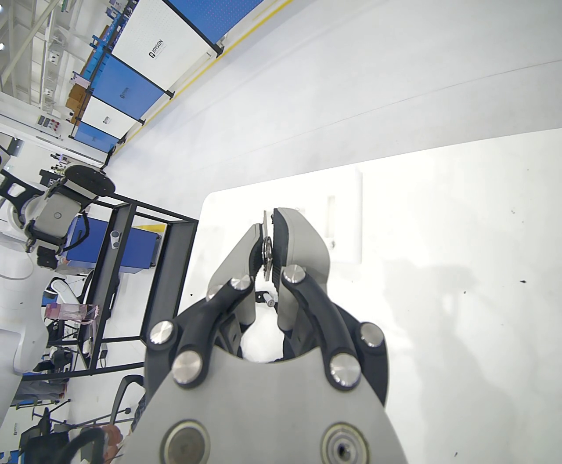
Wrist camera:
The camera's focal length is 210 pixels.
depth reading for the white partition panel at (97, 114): 145.8 inches.
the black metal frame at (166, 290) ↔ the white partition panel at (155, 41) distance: 120.1 inches.
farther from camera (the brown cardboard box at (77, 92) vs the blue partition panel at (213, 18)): The brown cardboard box.
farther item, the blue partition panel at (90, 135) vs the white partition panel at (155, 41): The blue partition panel.
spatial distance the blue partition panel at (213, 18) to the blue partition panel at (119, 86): 81.2 inches.
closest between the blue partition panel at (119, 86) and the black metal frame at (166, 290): The black metal frame.
